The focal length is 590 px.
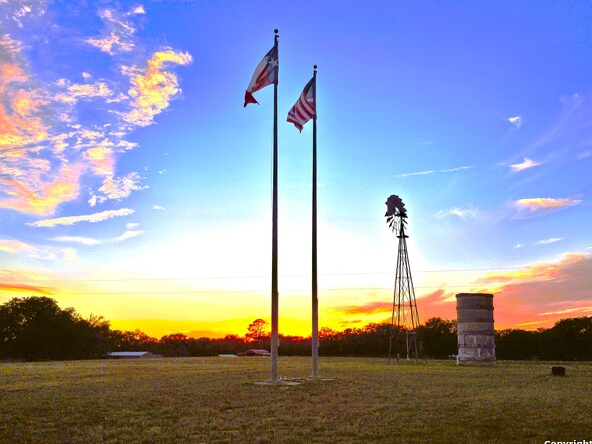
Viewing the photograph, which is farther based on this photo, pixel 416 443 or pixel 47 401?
pixel 47 401

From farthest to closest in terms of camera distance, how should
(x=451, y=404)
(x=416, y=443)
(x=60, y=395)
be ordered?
(x=60, y=395), (x=451, y=404), (x=416, y=443)

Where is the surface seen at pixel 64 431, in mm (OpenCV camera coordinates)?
(-5394, 4882, 13834)

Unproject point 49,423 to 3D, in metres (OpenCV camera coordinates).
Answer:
(-6.11, 4.99, 14.72)

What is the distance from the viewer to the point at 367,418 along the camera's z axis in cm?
1500

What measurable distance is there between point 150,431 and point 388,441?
216 inches

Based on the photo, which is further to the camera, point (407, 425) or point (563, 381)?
point (563, 381)

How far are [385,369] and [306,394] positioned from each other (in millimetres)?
19494

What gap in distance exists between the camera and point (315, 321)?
1011 inches

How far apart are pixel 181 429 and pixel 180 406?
3954 millimetres

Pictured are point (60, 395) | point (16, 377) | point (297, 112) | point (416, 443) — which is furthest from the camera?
point (16, 377)

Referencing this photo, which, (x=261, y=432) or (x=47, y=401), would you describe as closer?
(x=261, y=432)

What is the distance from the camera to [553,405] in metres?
16.8

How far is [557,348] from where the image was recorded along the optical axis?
257 feet

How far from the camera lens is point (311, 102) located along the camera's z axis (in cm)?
2748

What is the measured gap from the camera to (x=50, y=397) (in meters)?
20.3

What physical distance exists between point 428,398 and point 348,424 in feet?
19.0

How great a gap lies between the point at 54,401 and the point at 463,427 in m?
12.9

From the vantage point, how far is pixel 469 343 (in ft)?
158

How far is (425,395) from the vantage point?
20.1 meters

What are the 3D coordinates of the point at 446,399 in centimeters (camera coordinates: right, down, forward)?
(478, 564, 1869)

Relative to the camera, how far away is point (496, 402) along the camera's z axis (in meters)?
17.6

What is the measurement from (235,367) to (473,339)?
19.6 metres
